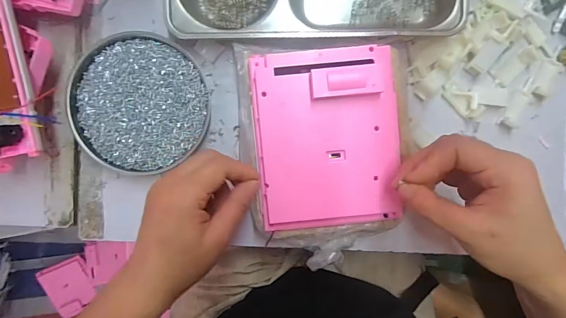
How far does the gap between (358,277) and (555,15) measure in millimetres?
362

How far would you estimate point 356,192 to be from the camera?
0.319m

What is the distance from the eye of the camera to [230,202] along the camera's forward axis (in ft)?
0.923

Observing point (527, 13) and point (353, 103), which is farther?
point (527, 13)

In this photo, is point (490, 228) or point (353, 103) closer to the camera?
point (490, 228)

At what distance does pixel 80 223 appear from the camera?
0.370m

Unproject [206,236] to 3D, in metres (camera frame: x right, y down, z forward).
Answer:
(-0.058, 0.059, 0.267)

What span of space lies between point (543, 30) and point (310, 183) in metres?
0.289

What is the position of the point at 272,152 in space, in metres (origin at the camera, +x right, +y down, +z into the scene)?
(-0.010, -0.006, 0.313)

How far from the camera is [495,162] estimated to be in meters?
0.232

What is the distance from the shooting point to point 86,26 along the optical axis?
14.13 inches

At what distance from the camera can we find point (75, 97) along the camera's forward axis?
347 millimetres

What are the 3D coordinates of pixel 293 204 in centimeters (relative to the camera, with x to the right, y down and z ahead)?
(1.0, 4.2, 32.4)

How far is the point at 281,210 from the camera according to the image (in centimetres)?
32.5

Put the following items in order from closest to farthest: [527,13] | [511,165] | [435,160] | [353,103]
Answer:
[511,165]
[435,160]
[353,103]
[527,13]

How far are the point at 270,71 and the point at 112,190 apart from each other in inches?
8.48

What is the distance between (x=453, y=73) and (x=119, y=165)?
1.163 ft

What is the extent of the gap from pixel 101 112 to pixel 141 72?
0.054 m

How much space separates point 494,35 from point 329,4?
164 mm

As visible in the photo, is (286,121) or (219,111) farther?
(219,111)

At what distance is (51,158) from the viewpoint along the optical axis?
0.357 metres

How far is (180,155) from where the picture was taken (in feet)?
1.145

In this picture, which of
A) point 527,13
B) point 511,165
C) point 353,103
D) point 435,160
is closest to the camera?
point 511,165
